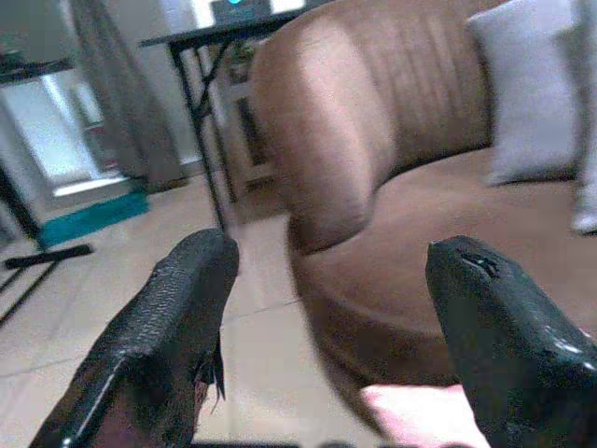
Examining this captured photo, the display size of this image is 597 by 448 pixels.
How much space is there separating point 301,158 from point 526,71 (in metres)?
0.42

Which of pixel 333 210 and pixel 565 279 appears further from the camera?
pixel 333 210

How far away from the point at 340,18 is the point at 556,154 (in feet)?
1.53

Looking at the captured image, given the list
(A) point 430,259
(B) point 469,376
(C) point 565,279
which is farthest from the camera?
(C) point 565,279

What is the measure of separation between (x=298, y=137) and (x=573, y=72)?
1.411ft

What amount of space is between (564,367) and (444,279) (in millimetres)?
36

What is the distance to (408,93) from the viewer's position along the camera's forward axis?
773 mm

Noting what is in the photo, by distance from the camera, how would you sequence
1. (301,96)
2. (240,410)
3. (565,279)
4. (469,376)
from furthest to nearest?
(240,410) > (301,96) > (565,279) > (469,376)

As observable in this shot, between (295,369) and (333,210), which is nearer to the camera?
(333,210)

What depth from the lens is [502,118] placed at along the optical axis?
65.5 cm

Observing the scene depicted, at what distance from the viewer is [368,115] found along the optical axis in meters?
0.72

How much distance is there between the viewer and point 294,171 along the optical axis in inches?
21.78

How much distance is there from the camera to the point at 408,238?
57.0 centimetres

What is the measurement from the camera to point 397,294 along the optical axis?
19.70 inches

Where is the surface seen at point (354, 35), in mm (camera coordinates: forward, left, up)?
(741, -99, 364)

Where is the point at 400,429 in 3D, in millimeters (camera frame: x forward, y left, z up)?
(420, -108, -231)

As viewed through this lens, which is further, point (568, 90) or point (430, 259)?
point (568, 90)

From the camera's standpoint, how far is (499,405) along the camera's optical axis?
2.71 inches

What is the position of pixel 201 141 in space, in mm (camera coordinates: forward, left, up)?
(1016, 271, 214)

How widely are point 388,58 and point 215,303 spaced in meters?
0.78

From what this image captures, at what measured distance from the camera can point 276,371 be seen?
0.87 metres

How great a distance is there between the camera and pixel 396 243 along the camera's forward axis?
57.0cm

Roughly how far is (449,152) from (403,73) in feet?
0.66
